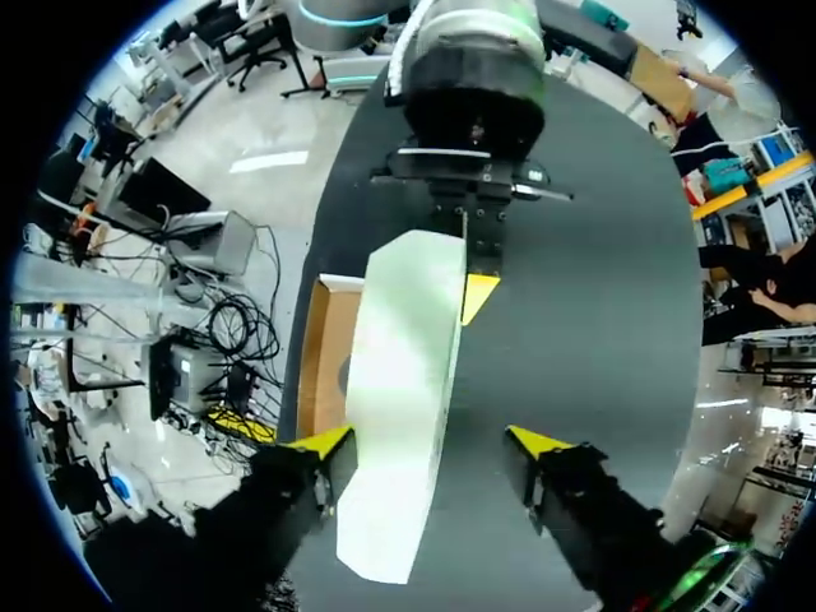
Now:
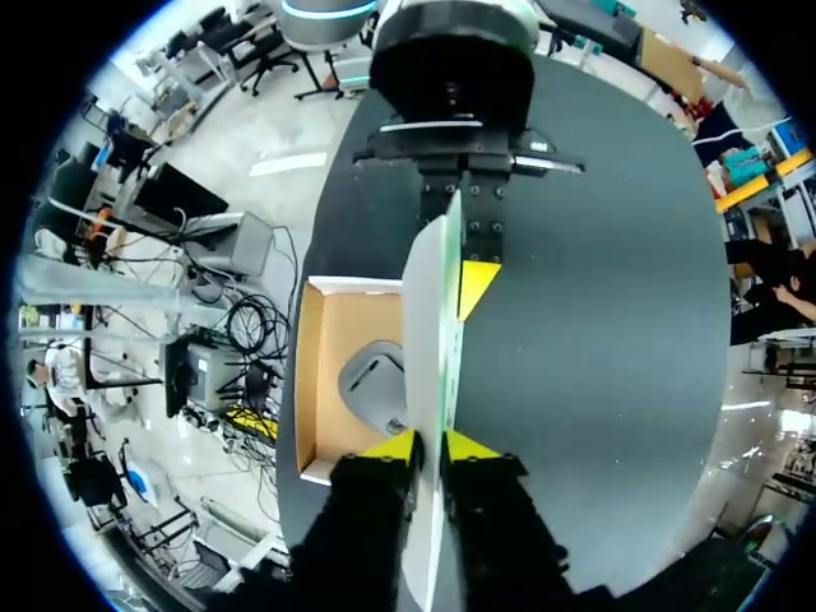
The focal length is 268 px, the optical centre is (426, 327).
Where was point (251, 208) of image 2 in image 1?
[235, 207]
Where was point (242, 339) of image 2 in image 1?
[224, 340]
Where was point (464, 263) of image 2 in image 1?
[469, 276]
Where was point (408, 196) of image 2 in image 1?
[404, 205]
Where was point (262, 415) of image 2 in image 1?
[244, 416]
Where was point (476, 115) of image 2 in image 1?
[484, 147]
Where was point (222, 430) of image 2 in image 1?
[204, 432]
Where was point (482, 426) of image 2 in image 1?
[475, 419]
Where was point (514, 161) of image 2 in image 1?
[514, 189]
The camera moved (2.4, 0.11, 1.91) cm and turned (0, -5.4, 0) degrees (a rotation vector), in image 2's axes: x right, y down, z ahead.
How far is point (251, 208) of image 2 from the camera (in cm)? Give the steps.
Match in image 1: (235, 207)
Lens distortion: too large to triangulate
Depth ≈ 110.5 cm
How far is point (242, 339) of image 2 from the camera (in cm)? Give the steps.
Match in image 1: (224, 340)
Lens distortion: too large to triangulate
Depth ≈ 93.1 cm
